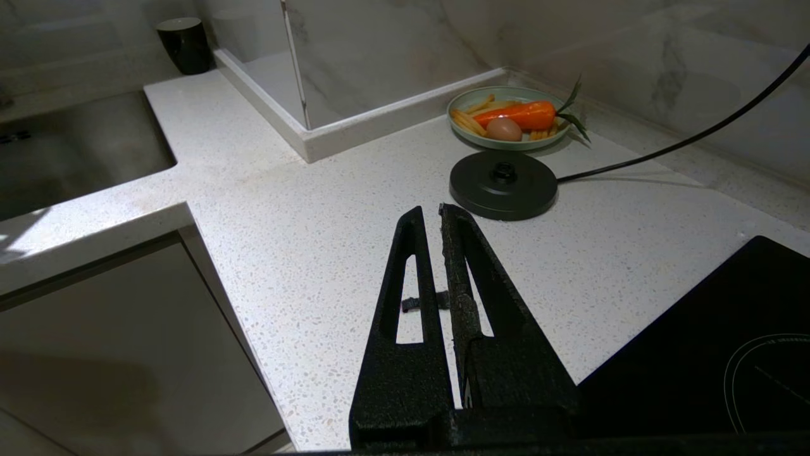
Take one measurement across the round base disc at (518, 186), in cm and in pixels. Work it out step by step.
Actual size ≈ 13.9 cm
Edges: (449, 181), (557, 190)
Size in pixels = √((557 - 449)² + (190 - 181)²) = 108 px
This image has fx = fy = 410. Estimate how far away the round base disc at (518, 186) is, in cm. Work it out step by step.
Distance = focal length · actual size / size in pixels = 410 · 13.9 / 108 = 52.8 cm
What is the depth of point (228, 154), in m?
0.650
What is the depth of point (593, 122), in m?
0.650
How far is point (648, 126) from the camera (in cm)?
59.9
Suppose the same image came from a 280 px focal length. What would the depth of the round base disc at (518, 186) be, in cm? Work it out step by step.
Distance = focal length · actual size / size in pixels = 280 · 13.9 / 108 = 36.0 cm
